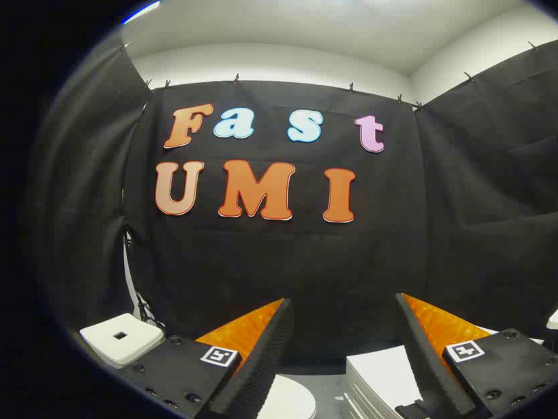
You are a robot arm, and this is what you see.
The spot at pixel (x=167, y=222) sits 48 inches from the camera.
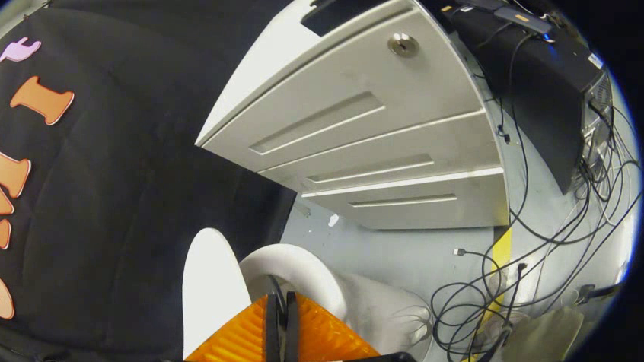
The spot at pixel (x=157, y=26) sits 31 inches from the camera.
